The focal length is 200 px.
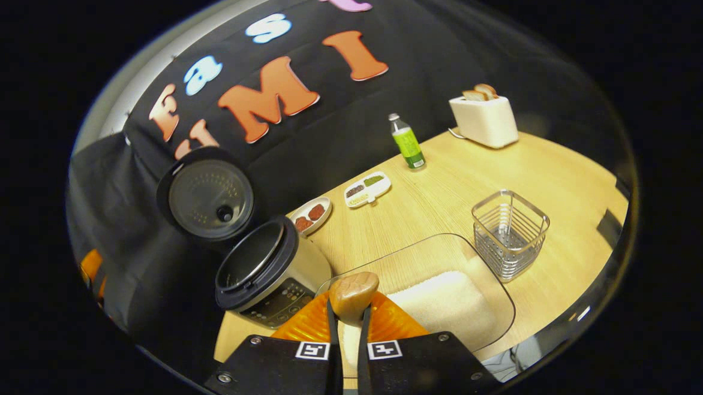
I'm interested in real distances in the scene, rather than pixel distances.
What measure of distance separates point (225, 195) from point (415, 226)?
434 mm

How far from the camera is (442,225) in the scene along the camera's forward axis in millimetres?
349

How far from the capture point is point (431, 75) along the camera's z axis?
2.055ft

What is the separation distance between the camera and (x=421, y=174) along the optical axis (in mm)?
569

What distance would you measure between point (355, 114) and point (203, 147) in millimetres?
611

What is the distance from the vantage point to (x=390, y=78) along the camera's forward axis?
64.3 centimetres

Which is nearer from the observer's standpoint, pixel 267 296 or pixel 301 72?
pixel 267 296

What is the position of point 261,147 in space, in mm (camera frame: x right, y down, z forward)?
(-398, -255, 753)

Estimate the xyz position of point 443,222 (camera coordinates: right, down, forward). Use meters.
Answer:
(0.189, 0.055, 0.355)

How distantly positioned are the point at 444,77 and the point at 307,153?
0.762m

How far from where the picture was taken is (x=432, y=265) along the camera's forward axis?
0.927ft

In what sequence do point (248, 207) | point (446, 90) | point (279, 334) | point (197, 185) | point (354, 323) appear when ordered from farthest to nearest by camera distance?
1. point (446, 90)
2. point (248, 207)
3. point (197, 185)
4. point (354, 323)
5. point (279, 334)

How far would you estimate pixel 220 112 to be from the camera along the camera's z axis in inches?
24.73

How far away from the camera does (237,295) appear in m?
0.213

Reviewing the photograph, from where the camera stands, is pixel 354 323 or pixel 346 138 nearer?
pixel 354 323

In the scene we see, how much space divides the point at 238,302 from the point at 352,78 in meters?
0.867

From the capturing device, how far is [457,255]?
268mm

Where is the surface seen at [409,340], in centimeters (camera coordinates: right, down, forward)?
(2.8, 7.4, 6.1)

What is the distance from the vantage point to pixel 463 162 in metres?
0.494

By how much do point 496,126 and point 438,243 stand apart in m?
0.414

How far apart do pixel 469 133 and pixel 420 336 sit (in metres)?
0.681

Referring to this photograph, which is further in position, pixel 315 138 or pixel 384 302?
pixel 315 138

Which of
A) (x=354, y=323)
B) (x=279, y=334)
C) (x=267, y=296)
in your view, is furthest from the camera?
(x=267, y=296)
